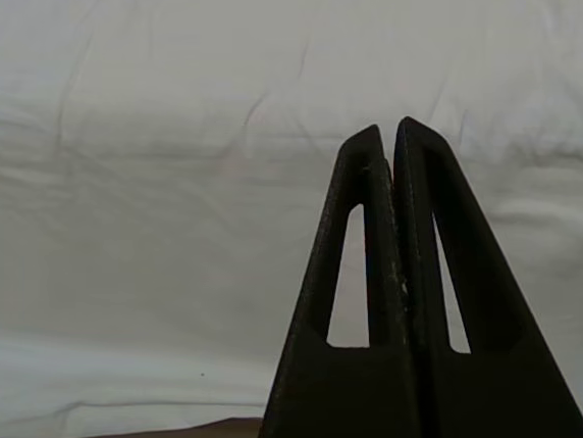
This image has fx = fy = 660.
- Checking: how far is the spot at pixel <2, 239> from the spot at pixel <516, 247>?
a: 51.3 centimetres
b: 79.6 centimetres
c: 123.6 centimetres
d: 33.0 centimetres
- d: 33.0 centimetres
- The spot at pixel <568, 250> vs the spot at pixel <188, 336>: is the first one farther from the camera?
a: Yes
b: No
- b: No
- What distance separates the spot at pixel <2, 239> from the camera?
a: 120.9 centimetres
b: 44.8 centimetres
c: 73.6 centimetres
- b: 44.8 centimetres
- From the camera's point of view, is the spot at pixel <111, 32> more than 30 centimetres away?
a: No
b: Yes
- b: Yes
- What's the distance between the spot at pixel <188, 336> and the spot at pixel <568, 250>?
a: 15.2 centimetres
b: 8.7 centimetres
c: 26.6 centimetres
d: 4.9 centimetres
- c: 26.6 centimetres
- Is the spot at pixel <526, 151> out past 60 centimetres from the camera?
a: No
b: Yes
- a: No
